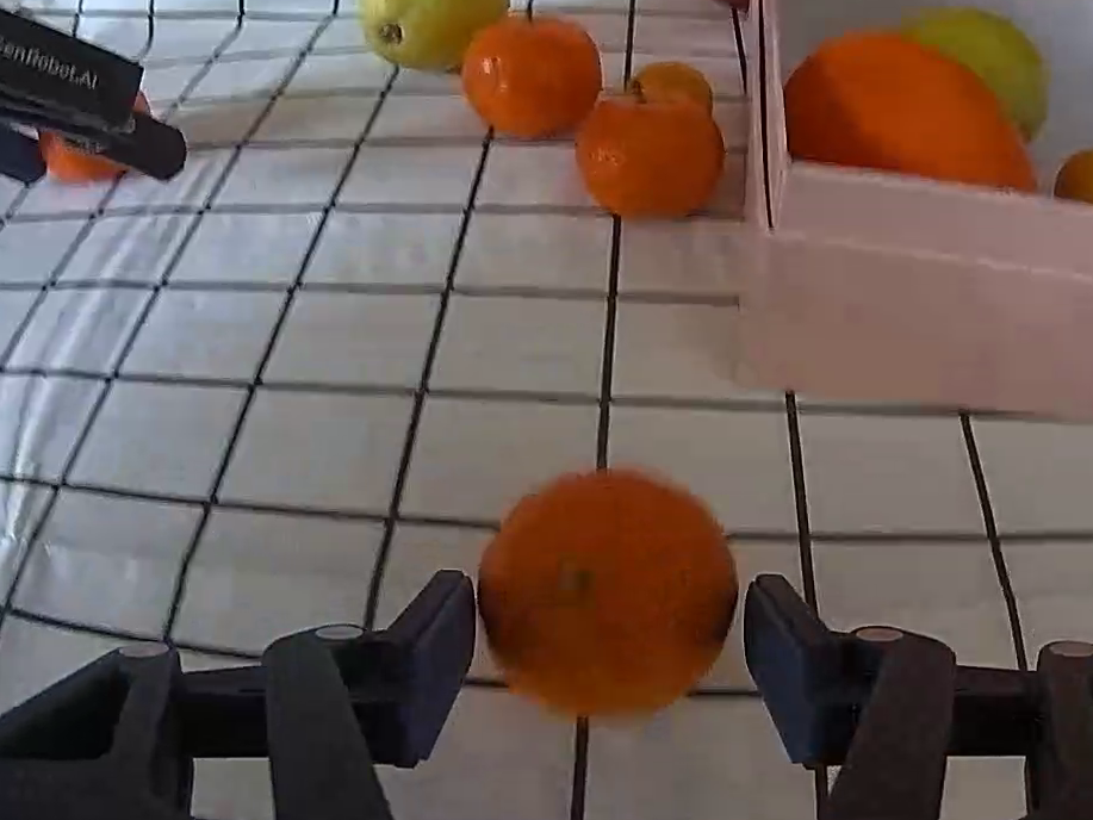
To get the tiny orange fruit near 533,76 sharp after focusing on the large orange near 606,582, would the focus have to move farther out?
Yes.
To hold on to the part of the pink box near 883,286 with a single half-width crop, which side should I cut away, left or right?
Left.
Working up from the photo's lower edge, would the tiny orange fruit near 533,76 be met sooner than the large orange near 606,582?
No.
Pulled directly away from the camera, would the large orange near 606,582 lead the way ahead of the tiny orange fruit near 533,76?
No.
